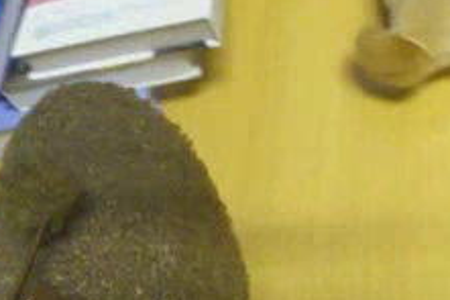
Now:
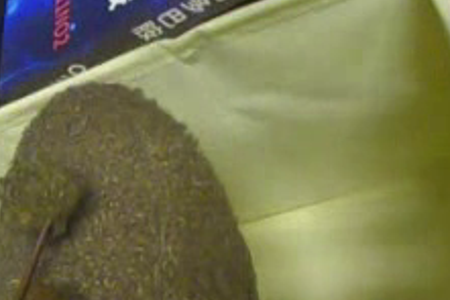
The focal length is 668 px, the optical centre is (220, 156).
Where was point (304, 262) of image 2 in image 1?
out of view
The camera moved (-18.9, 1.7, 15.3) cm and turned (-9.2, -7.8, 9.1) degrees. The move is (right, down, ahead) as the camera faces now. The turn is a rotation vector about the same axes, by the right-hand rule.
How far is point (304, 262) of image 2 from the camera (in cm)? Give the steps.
In image 1: out of view, so can't triangulate
Depth ≈ 35.3 cm
